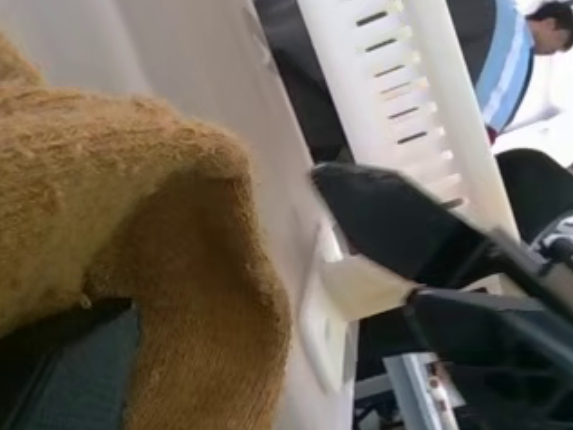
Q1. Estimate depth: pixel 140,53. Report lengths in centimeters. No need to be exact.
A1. 25 cm

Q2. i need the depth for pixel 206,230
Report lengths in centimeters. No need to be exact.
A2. 11 cm

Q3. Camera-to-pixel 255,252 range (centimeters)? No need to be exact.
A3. 11 cm

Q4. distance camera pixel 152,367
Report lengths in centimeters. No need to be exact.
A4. 11 cm

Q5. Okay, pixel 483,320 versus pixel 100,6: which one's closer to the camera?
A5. Pixel 483,320

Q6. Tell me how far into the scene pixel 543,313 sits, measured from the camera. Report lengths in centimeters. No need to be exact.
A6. 16 cm

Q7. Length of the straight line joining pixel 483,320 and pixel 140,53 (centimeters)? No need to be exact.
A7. 16 cm

